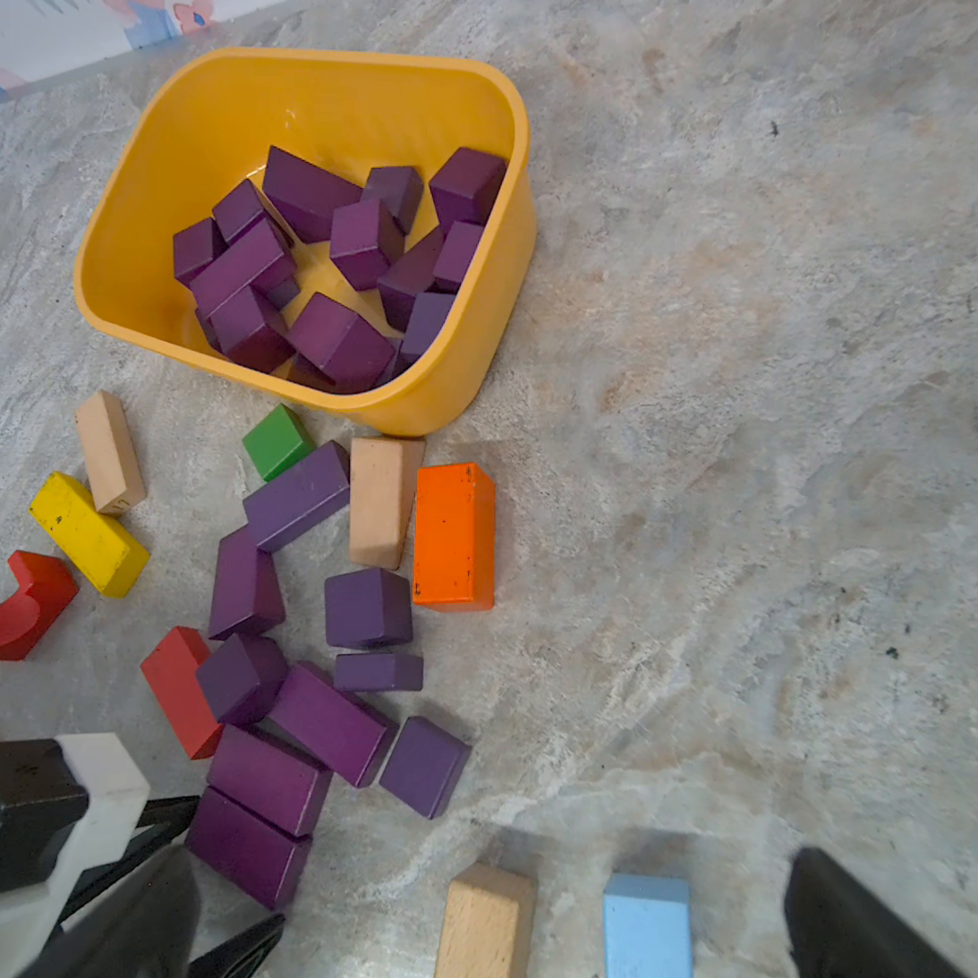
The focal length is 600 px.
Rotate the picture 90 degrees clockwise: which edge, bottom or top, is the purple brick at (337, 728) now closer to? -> top
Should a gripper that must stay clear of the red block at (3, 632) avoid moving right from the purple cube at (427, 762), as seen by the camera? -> no
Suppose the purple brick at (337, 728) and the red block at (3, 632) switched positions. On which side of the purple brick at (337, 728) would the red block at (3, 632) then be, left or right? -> right
